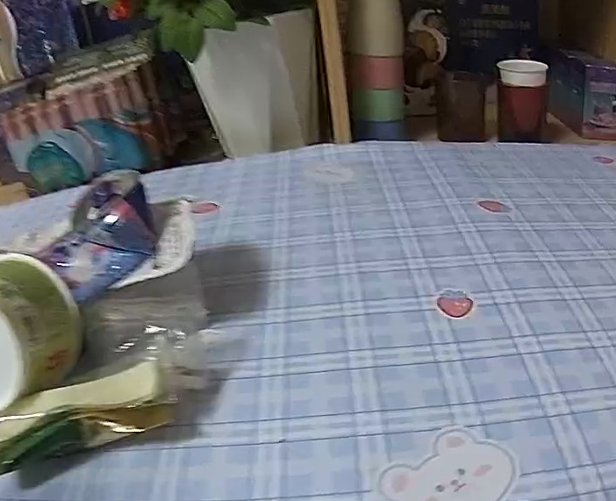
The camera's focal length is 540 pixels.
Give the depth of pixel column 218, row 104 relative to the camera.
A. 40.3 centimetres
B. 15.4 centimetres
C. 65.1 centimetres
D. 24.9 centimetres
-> C.
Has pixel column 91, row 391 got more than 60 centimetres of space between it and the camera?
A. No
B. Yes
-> A.
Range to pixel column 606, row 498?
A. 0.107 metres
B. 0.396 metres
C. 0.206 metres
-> C.
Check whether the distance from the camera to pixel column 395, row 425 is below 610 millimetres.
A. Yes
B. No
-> A.
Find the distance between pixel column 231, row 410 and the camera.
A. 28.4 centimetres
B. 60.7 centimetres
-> A.
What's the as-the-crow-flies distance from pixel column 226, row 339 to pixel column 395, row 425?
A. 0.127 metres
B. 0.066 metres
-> A.
